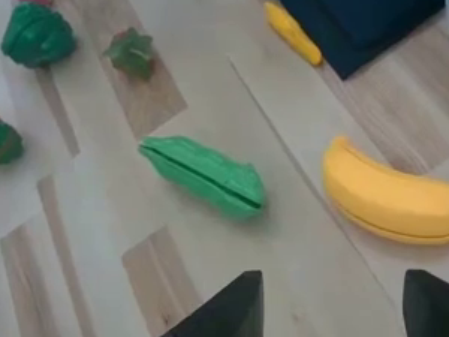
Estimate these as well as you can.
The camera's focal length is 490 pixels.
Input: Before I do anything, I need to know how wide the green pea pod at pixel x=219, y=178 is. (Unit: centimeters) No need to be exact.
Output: 3
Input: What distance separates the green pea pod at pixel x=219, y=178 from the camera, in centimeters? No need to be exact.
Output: 29
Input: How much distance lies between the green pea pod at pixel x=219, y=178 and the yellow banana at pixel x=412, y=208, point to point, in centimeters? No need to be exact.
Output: 11
